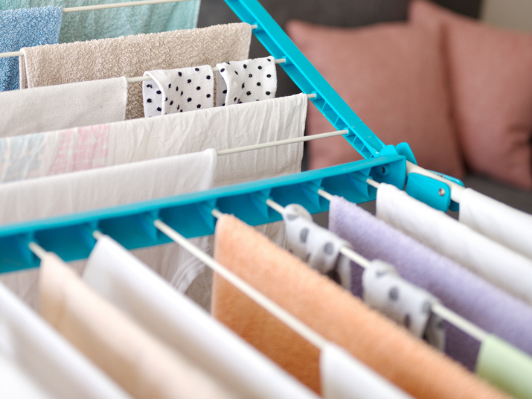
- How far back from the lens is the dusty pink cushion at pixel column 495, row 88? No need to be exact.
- approximately 2.4 m
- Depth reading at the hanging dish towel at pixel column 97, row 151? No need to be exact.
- approximately 1.2 m
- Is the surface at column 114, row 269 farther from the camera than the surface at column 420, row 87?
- no
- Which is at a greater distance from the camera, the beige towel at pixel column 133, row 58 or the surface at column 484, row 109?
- the surface at column 484, row 109
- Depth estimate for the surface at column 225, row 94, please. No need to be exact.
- approximately 1.3 m
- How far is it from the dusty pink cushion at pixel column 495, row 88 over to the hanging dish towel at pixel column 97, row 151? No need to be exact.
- approximately 1.4 m
